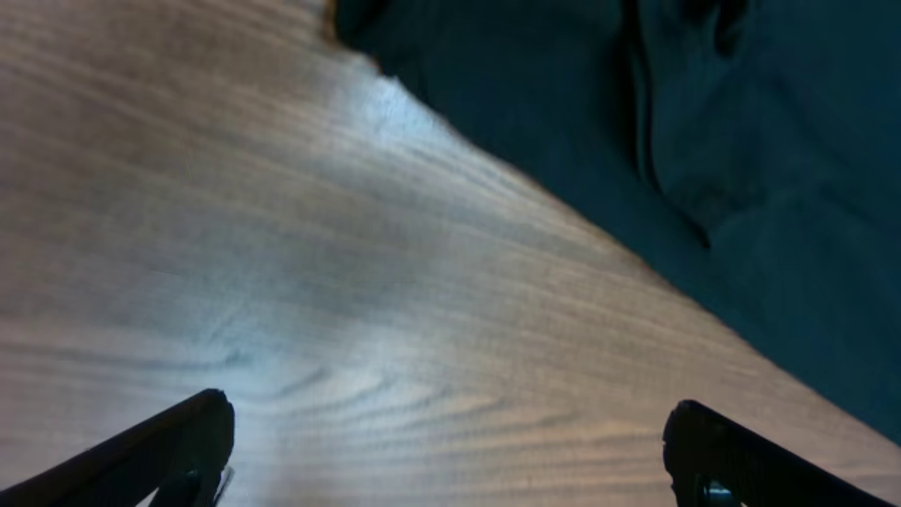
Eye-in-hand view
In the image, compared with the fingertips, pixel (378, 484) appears lower.
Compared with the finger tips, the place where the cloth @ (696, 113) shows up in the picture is higher.
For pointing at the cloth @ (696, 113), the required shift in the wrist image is up.
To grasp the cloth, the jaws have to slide right.
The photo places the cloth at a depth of 203 mm.
